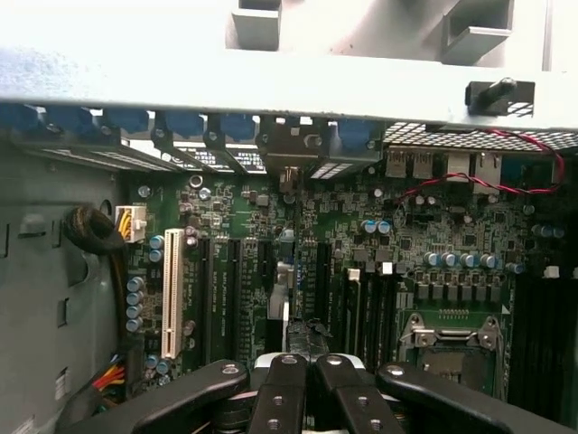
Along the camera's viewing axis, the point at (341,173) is 20.0 cm out.
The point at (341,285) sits 24.9 cm from the camera.
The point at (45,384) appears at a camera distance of 17.6 cm.
